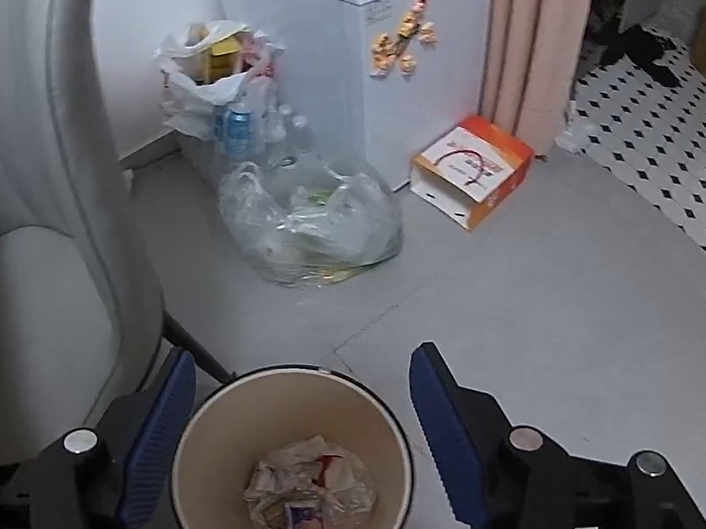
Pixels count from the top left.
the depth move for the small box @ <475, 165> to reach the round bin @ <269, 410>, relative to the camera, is closer
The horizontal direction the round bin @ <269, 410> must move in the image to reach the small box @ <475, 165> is right.
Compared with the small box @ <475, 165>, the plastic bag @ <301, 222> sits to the left in the photo.
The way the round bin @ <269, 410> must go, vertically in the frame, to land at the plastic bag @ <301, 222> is up.
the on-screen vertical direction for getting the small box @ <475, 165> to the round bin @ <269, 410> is down
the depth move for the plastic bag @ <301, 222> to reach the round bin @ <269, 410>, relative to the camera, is closer
